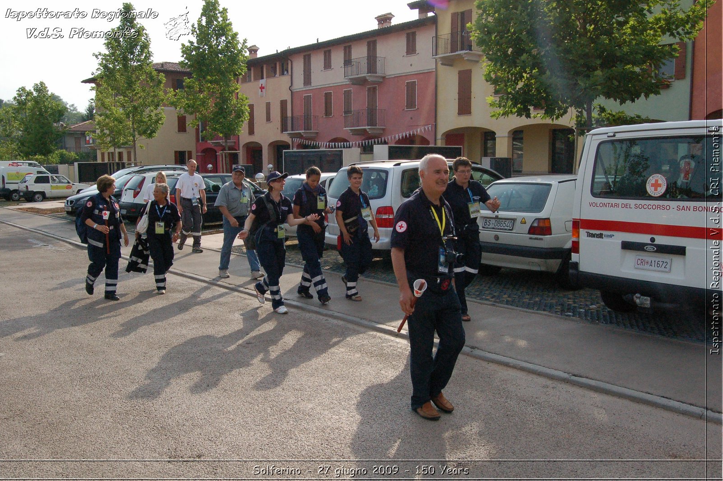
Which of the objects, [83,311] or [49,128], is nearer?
[83,311]

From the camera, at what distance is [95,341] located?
21.4 feet

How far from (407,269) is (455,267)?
7.27 feet

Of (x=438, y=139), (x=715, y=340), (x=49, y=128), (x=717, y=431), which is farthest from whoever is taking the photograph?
(x=49, y=128)

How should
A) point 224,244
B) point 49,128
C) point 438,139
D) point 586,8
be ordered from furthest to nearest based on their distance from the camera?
point 49,128 > point 438,139 > point 586,8 > point 224,244

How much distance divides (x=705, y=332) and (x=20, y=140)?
193 ft

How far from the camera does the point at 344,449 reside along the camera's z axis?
3994 mm

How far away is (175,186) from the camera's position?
13.4 m

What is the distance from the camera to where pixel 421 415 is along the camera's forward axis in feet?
14.6

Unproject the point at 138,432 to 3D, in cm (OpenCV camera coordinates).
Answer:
(-156, 134, 421)

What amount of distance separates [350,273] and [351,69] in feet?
103

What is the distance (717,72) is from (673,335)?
16.5 meters

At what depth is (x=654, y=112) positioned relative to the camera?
2172cm

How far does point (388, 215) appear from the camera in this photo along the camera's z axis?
9.64m

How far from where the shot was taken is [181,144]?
54.4 meters

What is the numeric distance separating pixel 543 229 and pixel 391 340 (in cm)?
311

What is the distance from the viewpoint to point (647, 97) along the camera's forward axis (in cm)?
1470

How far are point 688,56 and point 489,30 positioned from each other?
1049cm

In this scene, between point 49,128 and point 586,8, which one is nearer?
point 586,8

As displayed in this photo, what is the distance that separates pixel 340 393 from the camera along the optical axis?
16.4 ft

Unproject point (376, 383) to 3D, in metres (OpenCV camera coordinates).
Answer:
(0.13, 1.25, 5.23)

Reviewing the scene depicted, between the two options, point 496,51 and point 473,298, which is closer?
point 473,298

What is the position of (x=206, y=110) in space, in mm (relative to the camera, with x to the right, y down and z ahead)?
(-9466, -7935, 36653)
